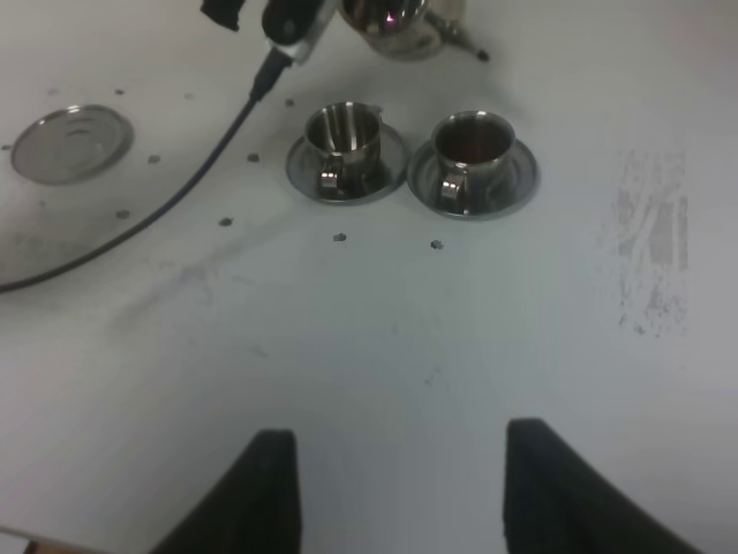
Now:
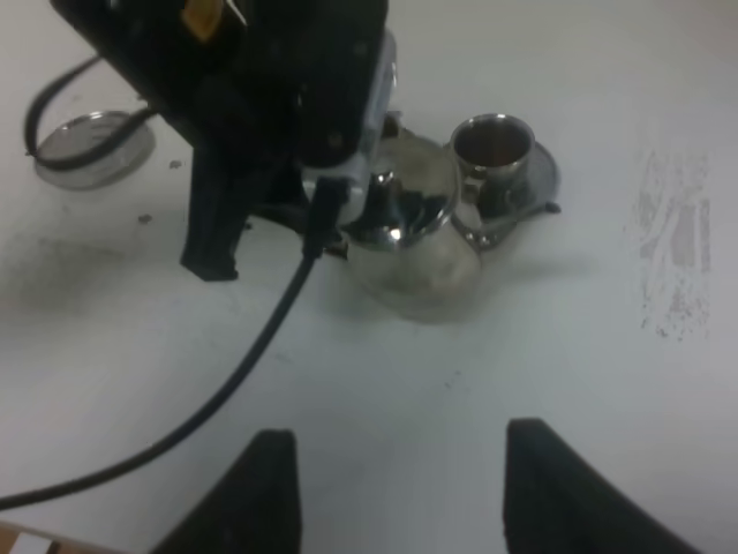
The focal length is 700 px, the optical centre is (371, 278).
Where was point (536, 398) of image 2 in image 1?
[515, 394]
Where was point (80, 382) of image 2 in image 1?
[55, 378]
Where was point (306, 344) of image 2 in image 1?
[285, 340]
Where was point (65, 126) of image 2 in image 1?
[42, 120]
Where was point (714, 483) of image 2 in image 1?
[690, 477]
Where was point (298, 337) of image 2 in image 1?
[277, 333]
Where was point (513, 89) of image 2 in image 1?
[494, 87]
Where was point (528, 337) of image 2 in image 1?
[508, 333]
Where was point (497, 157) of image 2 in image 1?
[478, 154]
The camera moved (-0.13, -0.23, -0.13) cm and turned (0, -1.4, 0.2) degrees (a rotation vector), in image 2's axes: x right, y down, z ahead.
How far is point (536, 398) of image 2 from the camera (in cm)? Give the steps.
In image 1: (515, 394)
Lens distortion: small
Corrected for the turn = (515, 394) rotated by (0, 1.4, -0.2) degrees = (533, 394)
Disparity in y = 394 - 398 = -4 px, too small to triangulate
Depth: about 40.3 cm
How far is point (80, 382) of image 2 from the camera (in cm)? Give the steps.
In image 1: (55, 378)
Lens distortion: small
Corrected for the turn = (55, 378) rotated by (0, 1.4, -0.2) degrees = (76, 378)
Disparity in x = 76 - 80 = -4 px, too small to triangulate
Depth: about 44.5 cm
